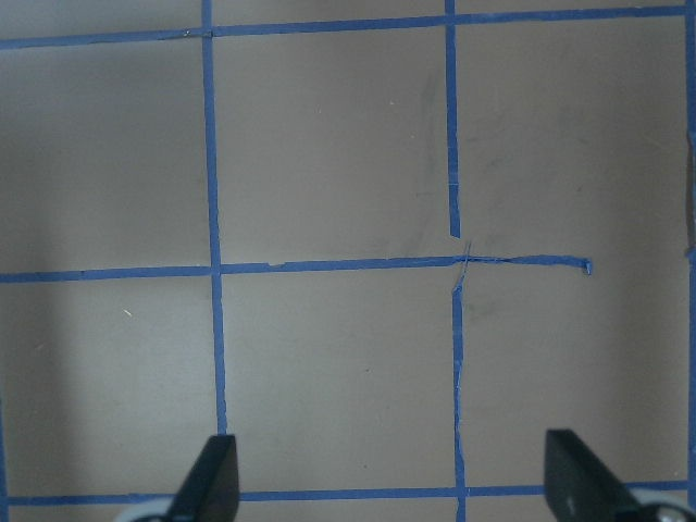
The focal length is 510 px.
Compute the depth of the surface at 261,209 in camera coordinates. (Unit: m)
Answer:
Depth: 0.507 metres.
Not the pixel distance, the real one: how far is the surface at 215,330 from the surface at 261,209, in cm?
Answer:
It's about 13.1 centimetres.
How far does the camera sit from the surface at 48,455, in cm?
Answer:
52.5 centimetres or so.
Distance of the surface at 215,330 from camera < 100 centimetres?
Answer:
yes
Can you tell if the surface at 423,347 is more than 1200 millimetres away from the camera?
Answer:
no
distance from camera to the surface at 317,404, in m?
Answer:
Close to 0.515 metres.
